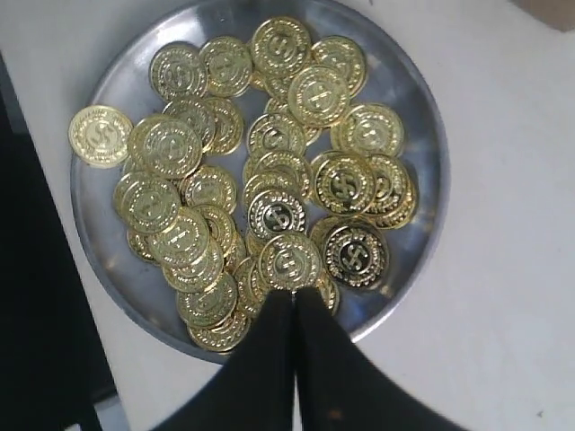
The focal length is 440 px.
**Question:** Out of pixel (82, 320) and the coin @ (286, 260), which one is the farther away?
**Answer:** Pixel (82, 320), I'd say.

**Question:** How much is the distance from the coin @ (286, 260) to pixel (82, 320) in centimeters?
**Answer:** Around 21.0 cm.

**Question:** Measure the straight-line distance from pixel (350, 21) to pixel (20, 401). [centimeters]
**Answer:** Just about 37.3 cm.

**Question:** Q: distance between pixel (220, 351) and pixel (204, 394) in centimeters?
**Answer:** Straight line: 17.2 cm.

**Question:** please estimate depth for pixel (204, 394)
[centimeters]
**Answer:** Close to 6.9 cm.

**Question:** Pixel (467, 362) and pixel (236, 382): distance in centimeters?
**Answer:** Around 19.2 cm.

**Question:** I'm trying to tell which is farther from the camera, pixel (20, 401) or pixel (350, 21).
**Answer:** Pixel (20, 401), it's more distant.

